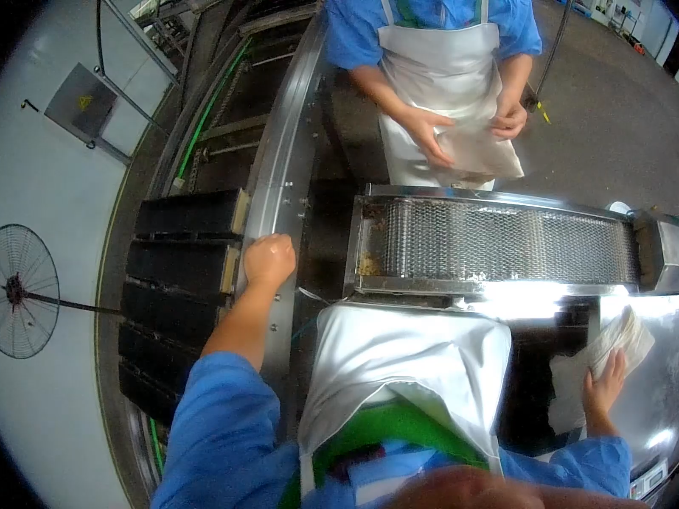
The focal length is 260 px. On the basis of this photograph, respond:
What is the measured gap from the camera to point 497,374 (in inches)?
17.68

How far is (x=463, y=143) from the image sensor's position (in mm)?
484

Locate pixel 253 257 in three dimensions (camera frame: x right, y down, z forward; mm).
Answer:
(-140, 5, 411)

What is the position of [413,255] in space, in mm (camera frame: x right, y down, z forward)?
(137, 3, 468)

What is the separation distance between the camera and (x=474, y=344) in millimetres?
505

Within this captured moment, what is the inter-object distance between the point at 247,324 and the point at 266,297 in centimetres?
6.0

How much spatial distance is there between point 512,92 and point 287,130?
512 mm

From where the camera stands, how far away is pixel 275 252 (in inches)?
16.70

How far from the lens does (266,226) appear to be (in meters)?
0.489

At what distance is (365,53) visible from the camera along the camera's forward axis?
457 mm

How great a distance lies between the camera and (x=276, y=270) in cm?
42.5

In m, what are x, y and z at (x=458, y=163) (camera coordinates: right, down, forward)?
(0.276, -0.214, 0.536)

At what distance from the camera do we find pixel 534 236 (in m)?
0.409

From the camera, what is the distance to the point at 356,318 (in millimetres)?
604
